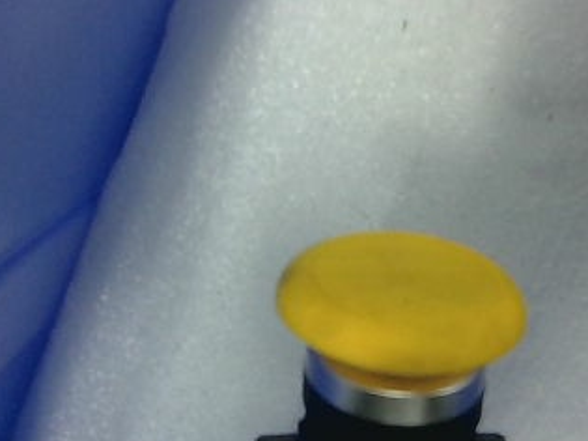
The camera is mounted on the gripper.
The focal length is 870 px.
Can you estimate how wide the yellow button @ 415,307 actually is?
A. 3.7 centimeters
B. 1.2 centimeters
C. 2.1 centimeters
A. 3.7 centimeters
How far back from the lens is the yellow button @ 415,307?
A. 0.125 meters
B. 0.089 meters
A. 0.125 meters
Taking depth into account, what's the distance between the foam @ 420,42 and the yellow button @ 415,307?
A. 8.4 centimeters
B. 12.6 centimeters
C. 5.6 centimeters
A. 8.4 centimeters
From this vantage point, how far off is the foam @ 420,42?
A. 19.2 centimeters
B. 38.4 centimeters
A. 19.2 centimeters
